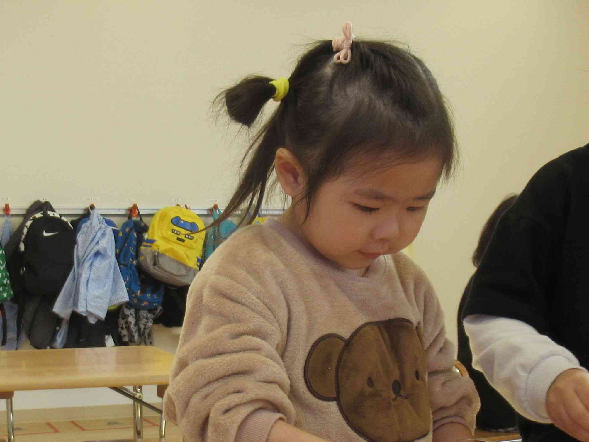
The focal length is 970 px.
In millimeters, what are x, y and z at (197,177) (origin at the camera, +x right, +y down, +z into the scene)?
(-548, -239, 5452)

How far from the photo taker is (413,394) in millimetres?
1189

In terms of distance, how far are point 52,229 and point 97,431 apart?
42.6 inches

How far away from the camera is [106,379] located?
2.71m

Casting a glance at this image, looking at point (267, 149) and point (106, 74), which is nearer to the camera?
point (267, 149)

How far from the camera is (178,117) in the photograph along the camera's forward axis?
543 cm

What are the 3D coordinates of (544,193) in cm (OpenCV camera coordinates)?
(34, -3, 135)

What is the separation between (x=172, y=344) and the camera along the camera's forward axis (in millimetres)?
5018

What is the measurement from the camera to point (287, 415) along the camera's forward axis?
99 cm

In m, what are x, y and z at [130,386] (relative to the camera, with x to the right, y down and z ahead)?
(-0.50, 0.50, 2.91)

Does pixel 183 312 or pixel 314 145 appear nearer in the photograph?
pixel 314 145

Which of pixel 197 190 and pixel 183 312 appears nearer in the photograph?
pixel 183 312

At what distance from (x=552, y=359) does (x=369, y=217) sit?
0.85 feet

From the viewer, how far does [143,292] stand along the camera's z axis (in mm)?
5014

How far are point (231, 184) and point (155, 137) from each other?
49cm

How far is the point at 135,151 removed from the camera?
532 cm

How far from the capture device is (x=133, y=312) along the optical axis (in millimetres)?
4945

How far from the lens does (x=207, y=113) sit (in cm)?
538

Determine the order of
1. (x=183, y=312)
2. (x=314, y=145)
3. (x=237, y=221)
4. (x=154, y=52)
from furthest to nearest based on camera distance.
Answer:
(x=154, y=52) > (x=183, y=312) > (x=237, y=221) > (x=314, y=145)

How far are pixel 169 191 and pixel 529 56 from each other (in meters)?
2.55

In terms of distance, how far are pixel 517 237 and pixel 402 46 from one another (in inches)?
11.8

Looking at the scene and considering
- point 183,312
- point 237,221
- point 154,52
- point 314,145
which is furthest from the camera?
point 154,52

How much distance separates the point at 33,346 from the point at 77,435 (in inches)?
19.9
